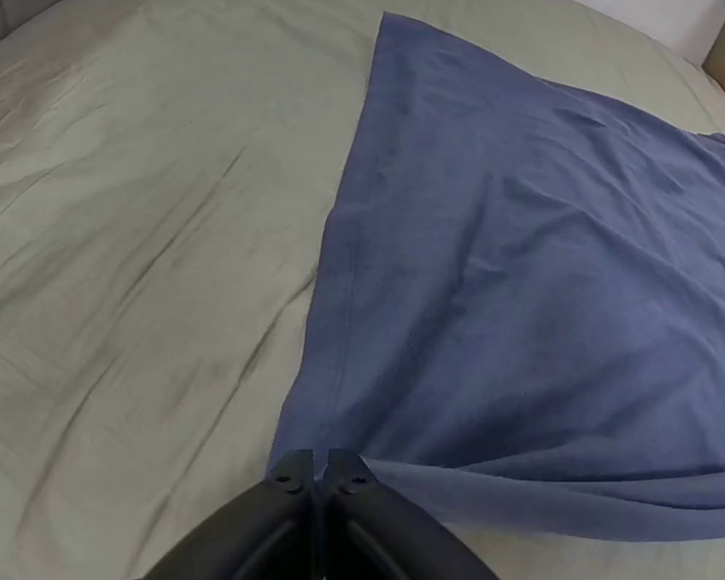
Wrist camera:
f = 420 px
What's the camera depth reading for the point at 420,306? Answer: ~19.8 cm
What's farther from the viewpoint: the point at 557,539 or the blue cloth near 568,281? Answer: the blue cloth near 568,281
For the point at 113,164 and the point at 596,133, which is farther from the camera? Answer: the point at 596,133
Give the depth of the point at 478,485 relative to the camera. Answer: ~14.2 cm
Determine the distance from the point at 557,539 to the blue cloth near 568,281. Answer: ~13.9 cm
